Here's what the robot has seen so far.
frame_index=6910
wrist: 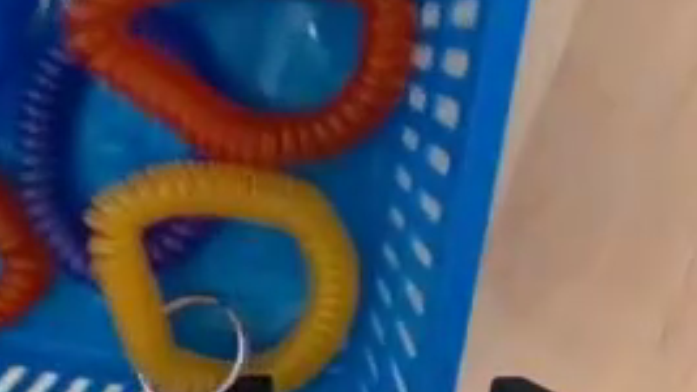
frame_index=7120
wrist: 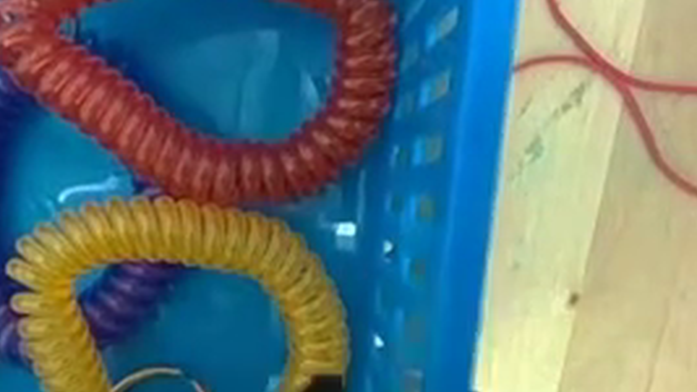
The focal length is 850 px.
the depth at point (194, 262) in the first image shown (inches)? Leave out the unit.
6.5
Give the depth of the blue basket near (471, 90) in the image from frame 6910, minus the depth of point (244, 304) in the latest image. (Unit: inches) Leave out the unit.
-3.5
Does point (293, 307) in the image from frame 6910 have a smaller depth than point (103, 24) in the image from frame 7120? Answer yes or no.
Yes
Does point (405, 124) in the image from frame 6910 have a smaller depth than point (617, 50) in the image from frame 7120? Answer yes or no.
Yes
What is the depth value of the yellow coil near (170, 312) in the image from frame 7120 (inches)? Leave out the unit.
7.8
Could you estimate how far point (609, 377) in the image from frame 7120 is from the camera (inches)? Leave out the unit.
10.5
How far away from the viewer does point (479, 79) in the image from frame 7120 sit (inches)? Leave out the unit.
3.2
